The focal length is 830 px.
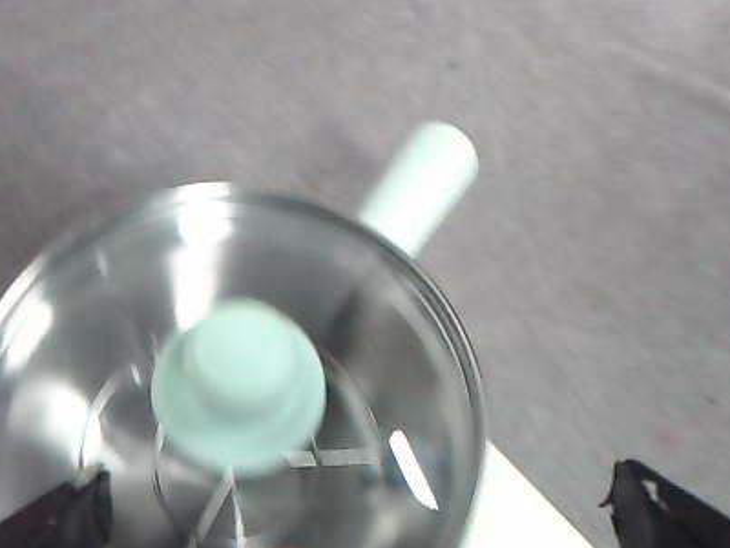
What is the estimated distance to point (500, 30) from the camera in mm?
558

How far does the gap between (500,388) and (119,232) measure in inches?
9.00

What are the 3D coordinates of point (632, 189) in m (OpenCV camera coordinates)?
(0.164, -0.052, 0.510)

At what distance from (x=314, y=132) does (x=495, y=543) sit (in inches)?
10.34

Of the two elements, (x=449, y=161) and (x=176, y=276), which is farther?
(x=449, y=161)

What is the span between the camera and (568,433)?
1.394 ft

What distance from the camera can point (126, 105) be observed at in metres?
0.48

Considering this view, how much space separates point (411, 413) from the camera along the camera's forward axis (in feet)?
0.91

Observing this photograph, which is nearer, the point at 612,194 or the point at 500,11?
the point at 612,194

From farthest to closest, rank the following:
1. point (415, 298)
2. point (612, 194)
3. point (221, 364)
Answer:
point (612, 194) → point (415, 298) → point (221, 364)

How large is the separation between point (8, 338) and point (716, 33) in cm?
52.2

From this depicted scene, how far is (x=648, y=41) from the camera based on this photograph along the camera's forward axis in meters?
0.57

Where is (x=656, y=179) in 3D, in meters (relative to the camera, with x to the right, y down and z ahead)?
(0.180, -0.058, 0.516)

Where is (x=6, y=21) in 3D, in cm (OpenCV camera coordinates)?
(-21.2, -15.0, 49.7)

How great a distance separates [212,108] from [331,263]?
0.750 feet

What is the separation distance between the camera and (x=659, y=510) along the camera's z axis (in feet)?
0.34

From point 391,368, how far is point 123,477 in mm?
94

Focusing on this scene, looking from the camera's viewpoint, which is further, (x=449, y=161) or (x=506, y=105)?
(x=506, y=105)

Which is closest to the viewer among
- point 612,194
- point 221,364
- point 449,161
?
point 221,364

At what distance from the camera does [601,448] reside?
424mm

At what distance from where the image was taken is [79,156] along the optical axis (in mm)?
460

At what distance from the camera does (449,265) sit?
0.46 m

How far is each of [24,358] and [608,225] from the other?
348mm
